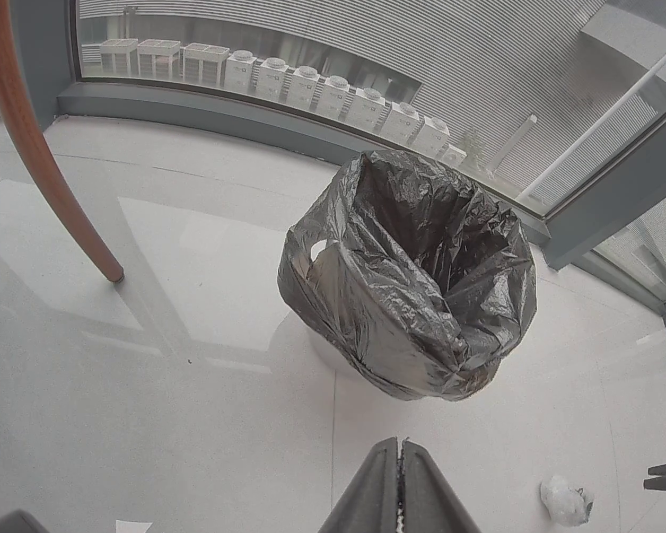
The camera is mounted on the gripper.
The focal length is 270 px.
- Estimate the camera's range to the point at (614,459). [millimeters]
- Around 371 millimeters.
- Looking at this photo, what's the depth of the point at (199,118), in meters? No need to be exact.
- Around 0.57 meters.
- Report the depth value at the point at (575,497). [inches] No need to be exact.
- Around 11 inches.
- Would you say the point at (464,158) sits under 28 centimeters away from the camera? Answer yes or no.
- No.
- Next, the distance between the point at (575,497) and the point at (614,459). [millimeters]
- Around 321 millimeters.
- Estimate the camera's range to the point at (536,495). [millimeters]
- Around 317 millimeters.
